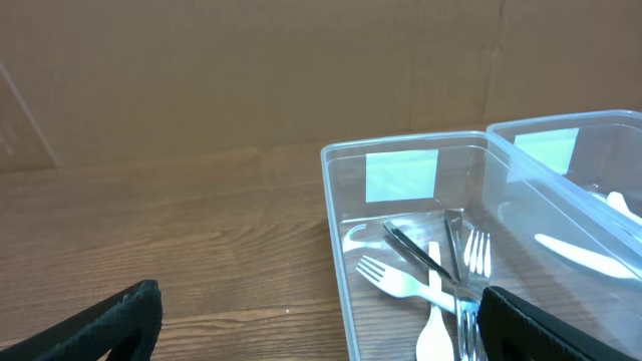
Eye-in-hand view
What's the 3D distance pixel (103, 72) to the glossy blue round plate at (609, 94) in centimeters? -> no glossy blue round plate in view
At which pixel can you see a plain cardboard wall, and how far away, in centimeters? -> (251, 69), 54.7 centimeters
What's the depth to pixel (108, 95) in centimeters? -> 54.7 centimeters
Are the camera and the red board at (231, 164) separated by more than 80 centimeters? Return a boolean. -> not in this picture
